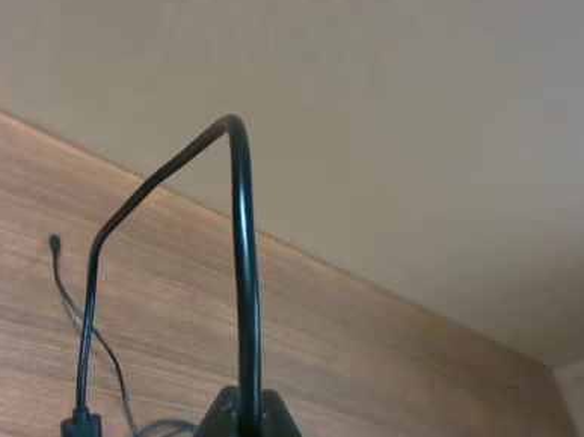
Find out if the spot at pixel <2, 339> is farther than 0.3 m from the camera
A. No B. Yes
B. Yes
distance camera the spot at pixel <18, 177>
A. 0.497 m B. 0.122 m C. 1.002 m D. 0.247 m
A. 0.497 m
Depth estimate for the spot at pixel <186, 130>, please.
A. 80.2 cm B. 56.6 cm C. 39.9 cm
B. 56.6 cm
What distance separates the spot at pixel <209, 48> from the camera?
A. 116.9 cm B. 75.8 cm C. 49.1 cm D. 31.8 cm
C. 49.1 cm
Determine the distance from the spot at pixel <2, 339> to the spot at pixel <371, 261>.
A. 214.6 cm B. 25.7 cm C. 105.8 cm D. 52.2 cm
D. 52.2 cm
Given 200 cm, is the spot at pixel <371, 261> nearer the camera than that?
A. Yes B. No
A. Yes
